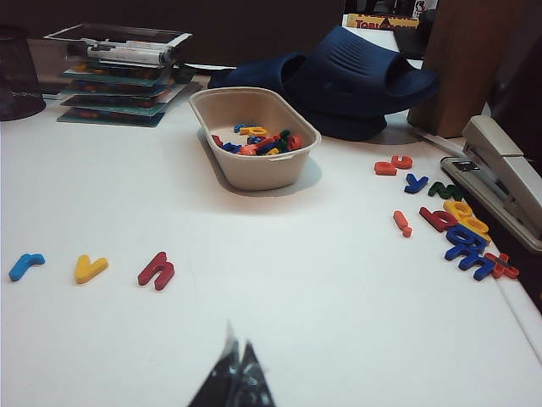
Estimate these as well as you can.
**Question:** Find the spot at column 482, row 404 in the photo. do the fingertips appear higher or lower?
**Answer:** In the photo, the fingertips appear higher than the spot at column 482, row 404.

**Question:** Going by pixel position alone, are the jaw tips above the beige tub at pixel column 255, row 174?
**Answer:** No.

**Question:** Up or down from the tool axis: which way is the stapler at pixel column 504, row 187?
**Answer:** Move down.

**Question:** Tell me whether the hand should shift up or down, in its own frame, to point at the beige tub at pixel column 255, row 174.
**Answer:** You'd move down.

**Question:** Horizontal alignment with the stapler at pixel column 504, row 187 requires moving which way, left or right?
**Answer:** Should be right.

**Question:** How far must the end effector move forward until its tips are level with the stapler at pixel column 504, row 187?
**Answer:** 0.273 m ahead.

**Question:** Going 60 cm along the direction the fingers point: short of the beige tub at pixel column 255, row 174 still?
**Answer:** no

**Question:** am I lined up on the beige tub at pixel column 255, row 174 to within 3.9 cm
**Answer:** no

